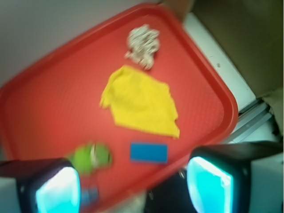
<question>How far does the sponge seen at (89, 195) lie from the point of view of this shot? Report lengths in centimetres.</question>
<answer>around 26.0 cm</answer>
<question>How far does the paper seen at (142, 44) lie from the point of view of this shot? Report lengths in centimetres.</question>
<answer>around 28.7 cm</answer>
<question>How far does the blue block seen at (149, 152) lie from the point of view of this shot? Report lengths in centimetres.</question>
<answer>around 26.4 cm</answer>
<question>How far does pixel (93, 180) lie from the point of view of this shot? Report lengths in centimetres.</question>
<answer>around 27.3 cm</answer>
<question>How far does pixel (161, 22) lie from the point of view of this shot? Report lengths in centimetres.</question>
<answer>around 31.1 cm</answer>
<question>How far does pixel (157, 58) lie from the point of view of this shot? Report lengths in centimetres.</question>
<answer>around 30.0 cm</answer>
